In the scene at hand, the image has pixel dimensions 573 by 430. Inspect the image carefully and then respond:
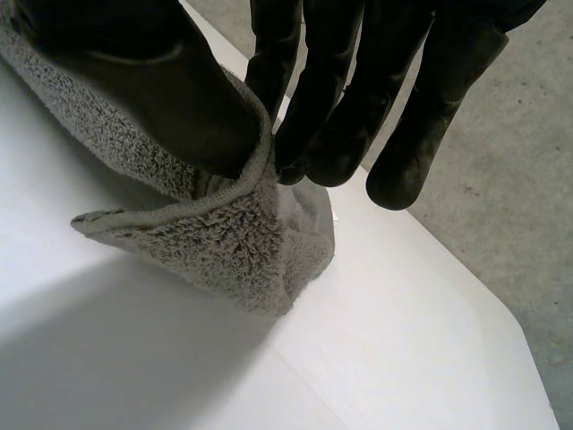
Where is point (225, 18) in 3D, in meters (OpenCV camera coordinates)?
(-0.124, -0.413, 0.747)

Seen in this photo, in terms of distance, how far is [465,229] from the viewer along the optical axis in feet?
2.162

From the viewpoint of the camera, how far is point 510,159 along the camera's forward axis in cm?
60.2

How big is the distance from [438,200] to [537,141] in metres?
0.182

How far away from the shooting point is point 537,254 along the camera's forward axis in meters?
0.620

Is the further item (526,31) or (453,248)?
(453,248)

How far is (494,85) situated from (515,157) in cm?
12.6

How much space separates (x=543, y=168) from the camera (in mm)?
586

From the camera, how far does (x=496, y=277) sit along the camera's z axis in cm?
65.7

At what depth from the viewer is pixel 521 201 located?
0.611 metres

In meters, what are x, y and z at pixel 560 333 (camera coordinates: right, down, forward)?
(0.505, 0.221, 0.636)

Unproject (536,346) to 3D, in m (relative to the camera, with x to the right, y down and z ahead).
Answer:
(0.474, 0.251, 0.654)

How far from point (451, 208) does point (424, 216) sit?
0.050 metres

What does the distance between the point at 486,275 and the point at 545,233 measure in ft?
0.403

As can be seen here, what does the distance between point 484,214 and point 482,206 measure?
0.016 meters

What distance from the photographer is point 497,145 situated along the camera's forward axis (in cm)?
60.5

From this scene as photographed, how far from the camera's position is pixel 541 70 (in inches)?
21.88

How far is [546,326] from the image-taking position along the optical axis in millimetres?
642

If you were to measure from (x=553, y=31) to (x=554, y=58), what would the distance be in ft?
0.129
